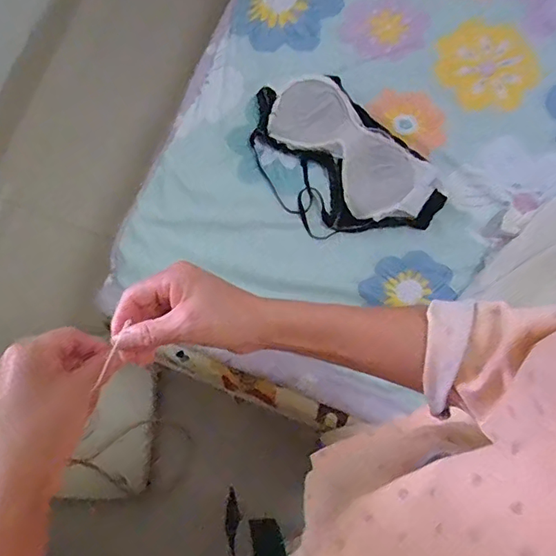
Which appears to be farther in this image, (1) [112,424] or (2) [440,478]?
(1) [112,424]

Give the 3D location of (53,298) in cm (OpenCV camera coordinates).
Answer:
(-58.3, 5.1, 130.5)

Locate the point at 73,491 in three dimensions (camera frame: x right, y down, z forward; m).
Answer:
(-0.446, 0.463, 1.121)

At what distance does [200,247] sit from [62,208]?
671 millimetres

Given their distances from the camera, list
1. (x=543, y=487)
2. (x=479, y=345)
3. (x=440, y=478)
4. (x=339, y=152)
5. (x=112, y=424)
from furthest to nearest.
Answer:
(x=112, y=424), (x=339, y=152), (x=479, y=345), (x=440, y=478), (x=543, y=487)

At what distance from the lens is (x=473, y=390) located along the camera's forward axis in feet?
1.18

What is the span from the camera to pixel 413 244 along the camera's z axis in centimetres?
80.7

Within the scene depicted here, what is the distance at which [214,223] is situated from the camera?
82.2 cm

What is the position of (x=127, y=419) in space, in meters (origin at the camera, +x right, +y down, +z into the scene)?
(-0.346, 0.323, 1.179)

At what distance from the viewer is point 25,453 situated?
292 mm

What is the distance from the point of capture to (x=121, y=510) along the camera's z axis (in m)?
1.15

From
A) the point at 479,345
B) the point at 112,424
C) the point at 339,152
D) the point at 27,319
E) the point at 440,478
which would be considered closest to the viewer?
the point at 440,478

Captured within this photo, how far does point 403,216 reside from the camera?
0.78m

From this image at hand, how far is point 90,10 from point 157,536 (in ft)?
4.59

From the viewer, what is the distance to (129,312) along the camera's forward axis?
0.37 metres

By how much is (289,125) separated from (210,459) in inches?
32.11

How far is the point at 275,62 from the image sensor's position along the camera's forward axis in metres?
0.85

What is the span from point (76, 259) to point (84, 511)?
597 millimetres

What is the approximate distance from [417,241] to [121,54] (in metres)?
1.12

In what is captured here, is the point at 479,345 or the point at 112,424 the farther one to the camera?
the point at 112,424

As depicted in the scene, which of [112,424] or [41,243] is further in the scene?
[41,243]

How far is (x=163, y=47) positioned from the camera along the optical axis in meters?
1.54

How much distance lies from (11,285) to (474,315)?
1.21 meters
